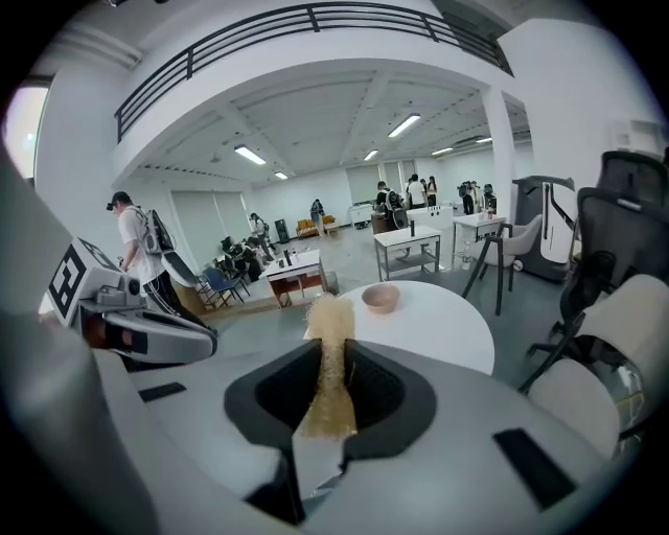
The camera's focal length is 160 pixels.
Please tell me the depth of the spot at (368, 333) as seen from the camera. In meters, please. I'd say 0.401 m.
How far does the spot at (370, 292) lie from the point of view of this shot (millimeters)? Maybe 511 mm.
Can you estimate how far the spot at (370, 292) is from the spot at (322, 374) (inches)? I get 17.1 in.
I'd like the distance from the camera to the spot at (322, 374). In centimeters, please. Looks like 9.6 cm.
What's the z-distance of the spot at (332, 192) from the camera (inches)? I'd say 227.8 in.
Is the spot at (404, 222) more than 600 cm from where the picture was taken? no
